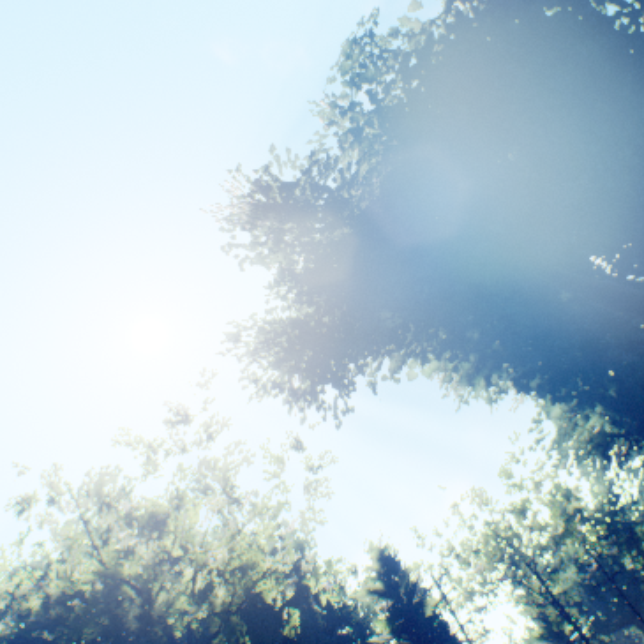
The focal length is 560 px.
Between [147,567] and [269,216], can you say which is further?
[147,567]

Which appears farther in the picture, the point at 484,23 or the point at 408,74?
the point at 408,74

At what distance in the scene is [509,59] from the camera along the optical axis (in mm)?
17219

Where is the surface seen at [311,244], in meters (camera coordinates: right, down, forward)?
(-0.34, -3.20, 22.08)

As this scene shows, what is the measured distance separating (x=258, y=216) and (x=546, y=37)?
41.8 ft

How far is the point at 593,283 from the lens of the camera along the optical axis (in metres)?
20.5

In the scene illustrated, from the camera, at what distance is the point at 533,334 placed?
23.8 m

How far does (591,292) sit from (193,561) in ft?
68.3

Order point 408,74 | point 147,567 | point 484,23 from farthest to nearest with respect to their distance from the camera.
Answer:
point 147,567
point 408,74
point 484,23

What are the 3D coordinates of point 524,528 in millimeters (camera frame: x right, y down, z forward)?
(24959, 24187, 72174)

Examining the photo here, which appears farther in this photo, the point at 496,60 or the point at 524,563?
the point at 524,563

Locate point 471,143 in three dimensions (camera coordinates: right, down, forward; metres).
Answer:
(5.43, -6.45, 19.16)

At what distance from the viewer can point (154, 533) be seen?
103 ft

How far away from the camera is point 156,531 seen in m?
29.2

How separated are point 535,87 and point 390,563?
38.3 metres

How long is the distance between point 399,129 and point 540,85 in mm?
7217

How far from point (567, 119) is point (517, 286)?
8589mm

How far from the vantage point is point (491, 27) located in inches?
666

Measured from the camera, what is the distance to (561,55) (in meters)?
15.6

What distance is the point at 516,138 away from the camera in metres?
21.3

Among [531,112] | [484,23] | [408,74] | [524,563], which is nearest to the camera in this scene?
[531,112]

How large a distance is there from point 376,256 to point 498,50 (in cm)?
900

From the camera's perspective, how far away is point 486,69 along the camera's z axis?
18.8m
